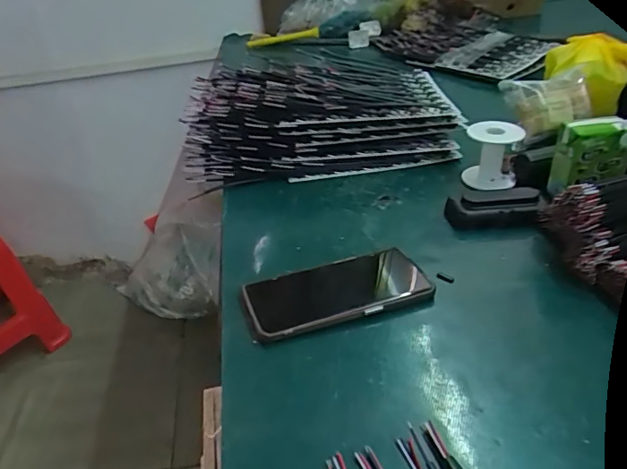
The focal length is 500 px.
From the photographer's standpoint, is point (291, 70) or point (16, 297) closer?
point (291, 70)

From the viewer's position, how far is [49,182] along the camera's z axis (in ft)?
4.912

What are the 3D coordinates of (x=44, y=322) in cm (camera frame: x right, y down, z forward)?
(-75.0, 24.6, 139.3)

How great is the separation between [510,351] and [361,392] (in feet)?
0.414

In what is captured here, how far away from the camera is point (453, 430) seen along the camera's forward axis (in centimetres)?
33.4

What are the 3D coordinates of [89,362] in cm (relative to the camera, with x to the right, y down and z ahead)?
(-61.7, 35.3, 137.4)

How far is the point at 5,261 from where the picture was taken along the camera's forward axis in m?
1.261

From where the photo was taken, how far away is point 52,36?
49.84 inches

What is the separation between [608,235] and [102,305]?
144.5cm

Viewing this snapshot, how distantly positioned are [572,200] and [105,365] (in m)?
1.278

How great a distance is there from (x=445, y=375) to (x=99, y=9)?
124.6cm

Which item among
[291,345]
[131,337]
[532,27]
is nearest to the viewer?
[291,345]

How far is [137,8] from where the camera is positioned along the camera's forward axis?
128.0 cm

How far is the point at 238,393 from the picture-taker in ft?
1.197

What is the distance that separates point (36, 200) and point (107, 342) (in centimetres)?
48.4

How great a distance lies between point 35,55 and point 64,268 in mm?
663

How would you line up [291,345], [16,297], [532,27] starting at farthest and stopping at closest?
[16,297]
[532,27]
[291,345]

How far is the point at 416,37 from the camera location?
107.7 cm

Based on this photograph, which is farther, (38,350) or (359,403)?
(38,350)

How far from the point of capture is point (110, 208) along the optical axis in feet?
5.149

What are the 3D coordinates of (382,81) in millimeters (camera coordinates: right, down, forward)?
(104, -231, 756)

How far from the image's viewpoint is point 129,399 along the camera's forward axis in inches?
49.55

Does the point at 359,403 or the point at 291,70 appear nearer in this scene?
the point at 359,403
